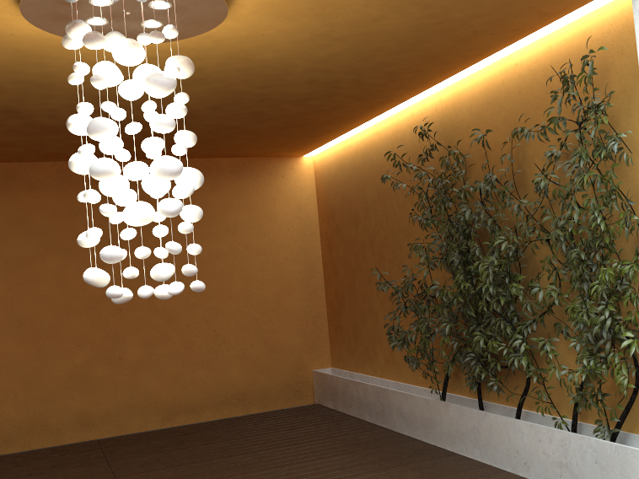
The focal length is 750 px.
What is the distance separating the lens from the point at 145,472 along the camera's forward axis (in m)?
6.34

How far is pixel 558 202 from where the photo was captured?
497 cm

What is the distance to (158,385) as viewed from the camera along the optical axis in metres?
8.37

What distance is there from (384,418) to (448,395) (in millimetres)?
950

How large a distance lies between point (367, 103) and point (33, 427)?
4.81 meters

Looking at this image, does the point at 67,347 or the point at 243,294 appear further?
the point at 243,294

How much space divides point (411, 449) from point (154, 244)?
3843mm

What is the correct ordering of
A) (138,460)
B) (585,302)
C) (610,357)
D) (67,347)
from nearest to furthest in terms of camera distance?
(610,357) → (585,302) → (138,460) → (67,347)

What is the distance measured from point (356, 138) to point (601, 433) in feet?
14.4

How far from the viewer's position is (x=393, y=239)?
288 inches

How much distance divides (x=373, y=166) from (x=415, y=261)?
123 cm

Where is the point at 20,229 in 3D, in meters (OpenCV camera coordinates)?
(-3.13, -0.10, 8.00)

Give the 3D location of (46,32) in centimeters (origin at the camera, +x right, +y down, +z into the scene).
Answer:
(-151, -114, 421)

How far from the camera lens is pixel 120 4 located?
370 cm

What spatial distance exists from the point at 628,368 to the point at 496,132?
218cm

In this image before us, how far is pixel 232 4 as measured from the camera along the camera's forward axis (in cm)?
400

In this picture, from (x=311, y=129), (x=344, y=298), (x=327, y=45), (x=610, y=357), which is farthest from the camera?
(x=344, y=298)

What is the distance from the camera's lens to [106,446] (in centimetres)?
760

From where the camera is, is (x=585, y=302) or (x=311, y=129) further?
(x=311, y=129)

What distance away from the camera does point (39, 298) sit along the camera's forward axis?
26.3 ft

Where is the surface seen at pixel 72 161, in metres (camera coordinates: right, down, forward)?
(-1.21, -0.38, 3.73)

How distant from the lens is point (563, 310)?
16.4 feet

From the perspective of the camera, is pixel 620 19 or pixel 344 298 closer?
pixel 620 19
